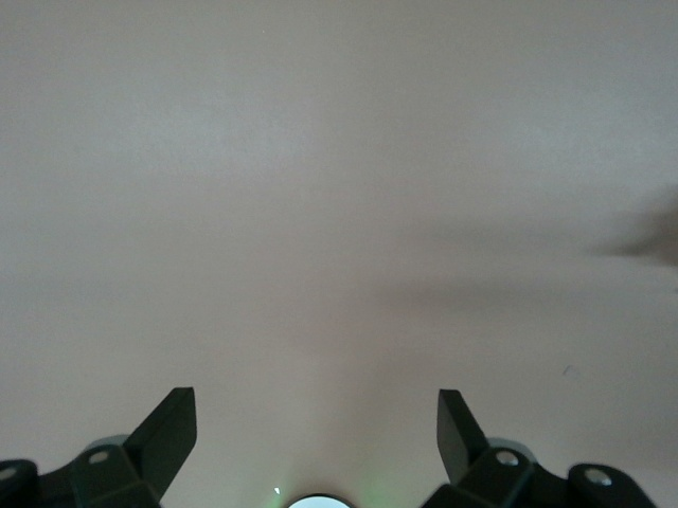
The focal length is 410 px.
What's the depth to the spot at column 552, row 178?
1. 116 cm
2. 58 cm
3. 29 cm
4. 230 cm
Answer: 2
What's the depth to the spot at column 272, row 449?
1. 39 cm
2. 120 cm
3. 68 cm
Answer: 3
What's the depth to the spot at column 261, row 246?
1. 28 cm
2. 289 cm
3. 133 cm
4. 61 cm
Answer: 4
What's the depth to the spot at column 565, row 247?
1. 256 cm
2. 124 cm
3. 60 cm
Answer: 3
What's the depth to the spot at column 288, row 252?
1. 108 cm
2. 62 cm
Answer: 2
